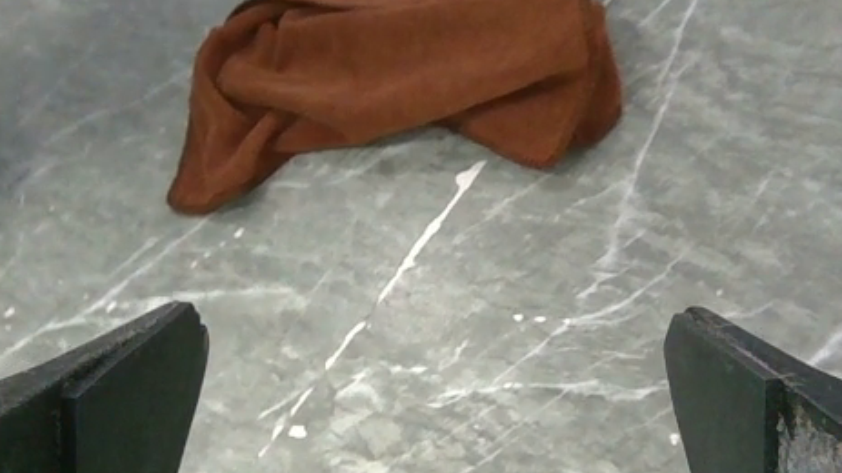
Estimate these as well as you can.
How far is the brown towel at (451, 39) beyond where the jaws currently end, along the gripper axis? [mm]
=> 280 millimeters or so.
